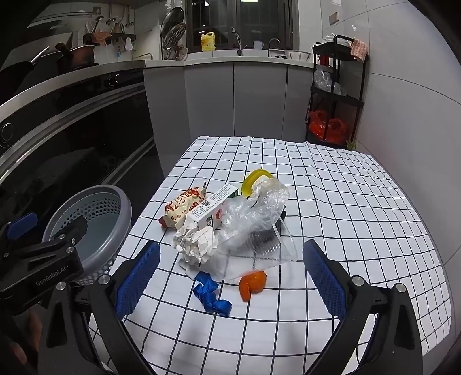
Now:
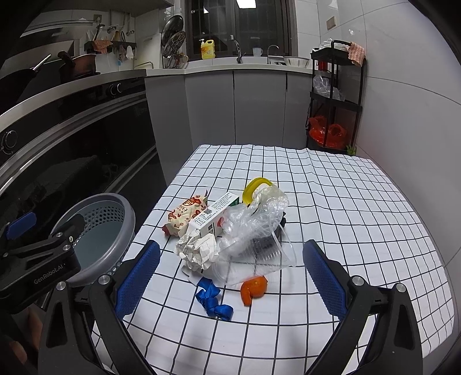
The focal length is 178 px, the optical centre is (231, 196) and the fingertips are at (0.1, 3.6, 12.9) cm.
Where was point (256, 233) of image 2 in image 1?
[256, 226]
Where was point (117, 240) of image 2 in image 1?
[113, 232]
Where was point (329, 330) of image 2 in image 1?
[328, 328]
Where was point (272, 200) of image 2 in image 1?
[273, 193]
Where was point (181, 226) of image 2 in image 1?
[178, 219]
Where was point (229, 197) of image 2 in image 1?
[228, 189]
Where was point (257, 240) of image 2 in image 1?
[257, 233]
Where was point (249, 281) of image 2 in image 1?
[248, 276]
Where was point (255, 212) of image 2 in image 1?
[255, 205]
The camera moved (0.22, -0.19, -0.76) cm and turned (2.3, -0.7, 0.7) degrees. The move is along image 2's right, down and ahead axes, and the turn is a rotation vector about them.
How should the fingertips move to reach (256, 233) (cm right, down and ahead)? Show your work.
In image 1: (256, 226)
Lens distortion: small
Without the rotation = (256, 226) rotated by (-2.3, 0.7, -0.7) degrees = (259, 233)
Disparity in x = 259 − 256 = 3 px, too small to triangulate
Depth ≈ 24.0 cm
Right of the camera = (x − centre x) × depth ÷ focal length = (256 − 231) × 24.0 ÷ 178 = 3.4 cm
Down from the camera = (y − centre y) × depth ÷ focal length = (233 − 196) × 24.0 ÷ 178 = 5.0 cm
Offset = (right, down, depth) − fingertips = (3.4, 5.0, 24.0) − (0.1, 3.6, 12.9) = (3.3, 1.4, 11.1) cm
Between the fingers? no
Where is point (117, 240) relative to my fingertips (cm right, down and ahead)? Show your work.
In image 1: (113, 232)
Lens distortion: too large to triangulate
Depth ≈ 26.8 cm
Right of the camera ≈ -20.9 cm
Down from the camera ≈ 8.0 cm
Offset = (right, down, depth) − fingertips = (-20.9, 8.0, 26.8) − (0.1, 3.6, 12.9) = (-21.0, 4.4, 13.9) cm
Between the fingers? no
